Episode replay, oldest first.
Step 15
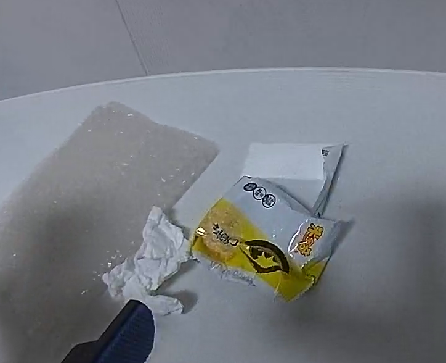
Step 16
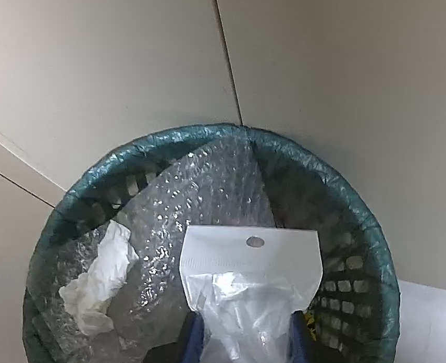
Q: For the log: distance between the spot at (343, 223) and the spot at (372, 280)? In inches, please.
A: I'd say 2.0 inches.
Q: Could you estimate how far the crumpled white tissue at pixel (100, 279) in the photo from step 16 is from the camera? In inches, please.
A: I'd estimate 8.4 inches.
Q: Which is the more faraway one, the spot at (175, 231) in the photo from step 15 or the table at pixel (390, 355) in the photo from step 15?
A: It would be the spot at (175, 231) in the photo from step 15.
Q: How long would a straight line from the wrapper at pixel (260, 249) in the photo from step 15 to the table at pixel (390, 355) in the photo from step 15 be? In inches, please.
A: Looks like 4.2 inches.
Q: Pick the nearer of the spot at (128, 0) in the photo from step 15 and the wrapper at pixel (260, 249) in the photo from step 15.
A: The nearer one is the wrapper at pixel (260, 249) in the photo from step 15.
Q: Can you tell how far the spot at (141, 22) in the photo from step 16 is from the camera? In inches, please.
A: Roughly 7.0 inches from the viewpoint.
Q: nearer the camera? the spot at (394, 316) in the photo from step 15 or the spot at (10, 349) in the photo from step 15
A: The spot at (394, 316) in the photo from step 15 is in front.
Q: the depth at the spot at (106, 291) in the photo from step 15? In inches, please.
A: I'd say 11.0 inches.
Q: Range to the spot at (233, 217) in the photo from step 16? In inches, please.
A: Roughly 10.0 inches.
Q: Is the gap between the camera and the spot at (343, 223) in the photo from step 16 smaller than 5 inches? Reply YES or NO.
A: NO
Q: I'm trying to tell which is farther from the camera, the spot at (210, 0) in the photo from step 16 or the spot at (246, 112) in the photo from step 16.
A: The spot at (246, 112) in the photo from step 16 is further away.
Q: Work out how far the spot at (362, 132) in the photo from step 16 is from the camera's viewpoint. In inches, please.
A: Maybe 8.3 inches.
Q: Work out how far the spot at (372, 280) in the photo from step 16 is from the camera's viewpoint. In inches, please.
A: I'd estimate 7.9 inches.
